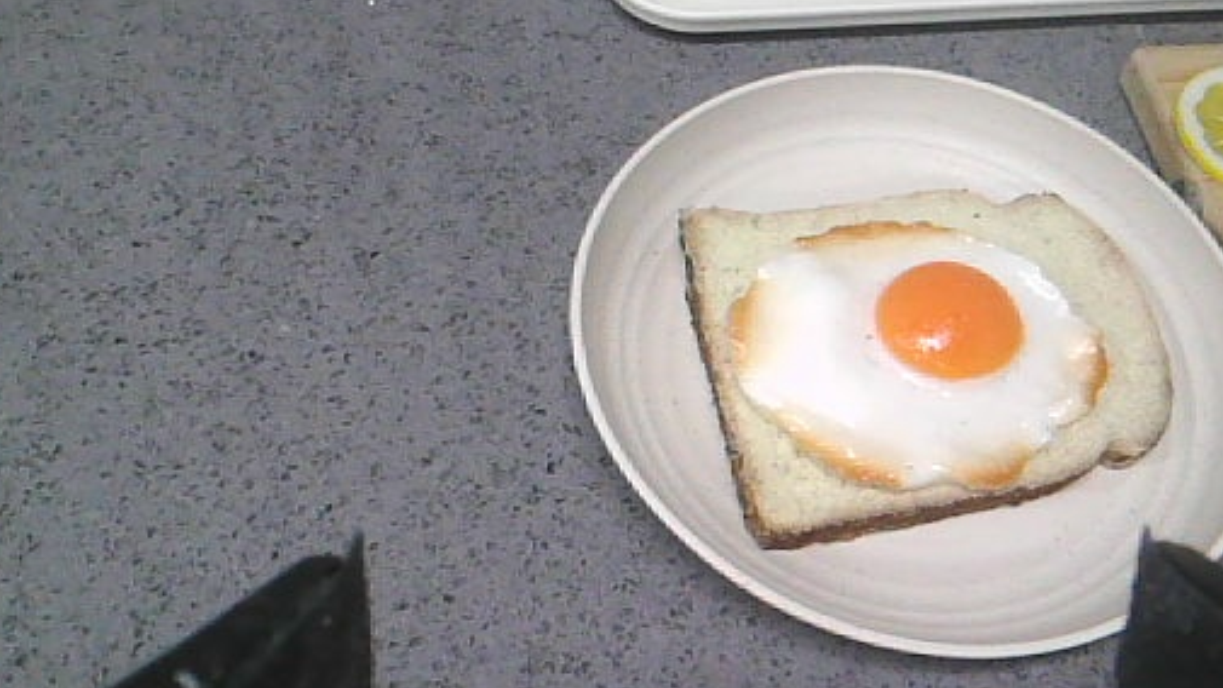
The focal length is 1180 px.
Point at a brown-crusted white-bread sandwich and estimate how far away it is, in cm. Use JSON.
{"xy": [800, 500], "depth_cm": 30.7}
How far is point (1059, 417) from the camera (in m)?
0.33
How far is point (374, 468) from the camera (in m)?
0.32
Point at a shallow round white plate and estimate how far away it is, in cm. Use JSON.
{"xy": [1032, 577], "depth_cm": 31.7}
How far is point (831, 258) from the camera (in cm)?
34.2
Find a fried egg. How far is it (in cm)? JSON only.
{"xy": [919, 354], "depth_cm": 32.6}
